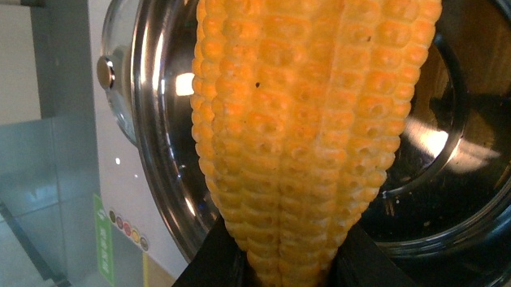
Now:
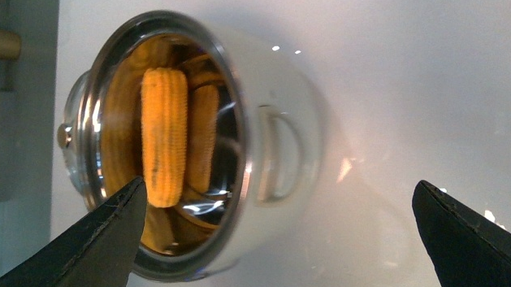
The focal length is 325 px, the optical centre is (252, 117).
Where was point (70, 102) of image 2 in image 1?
[108, 26]
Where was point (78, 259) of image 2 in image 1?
on the gripper
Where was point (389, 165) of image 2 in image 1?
out of view
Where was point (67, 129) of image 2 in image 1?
[109, 64]
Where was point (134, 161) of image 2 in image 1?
hidden
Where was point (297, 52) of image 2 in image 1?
out of view
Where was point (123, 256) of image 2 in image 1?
on the gripper
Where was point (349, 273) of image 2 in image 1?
out of view
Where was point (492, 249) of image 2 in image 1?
on the gripper
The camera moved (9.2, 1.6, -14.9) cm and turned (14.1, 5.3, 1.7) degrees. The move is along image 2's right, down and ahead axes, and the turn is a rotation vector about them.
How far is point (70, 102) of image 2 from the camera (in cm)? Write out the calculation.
Match in image 1: (108, 26)
Lens distortion: small
Corrected for the turn = (108, 26) rotated by (-14.1, -5.3, -1.7) degrees = (75, 111)
Disparity in y = 111 − 102 = 9 px, too small to triangulate
Depth ≈ 60.1 cm
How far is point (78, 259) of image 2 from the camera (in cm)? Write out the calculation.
Match in image 1: it moves with the camera, so can't triangulate
Depth ≈ 6.7 cm
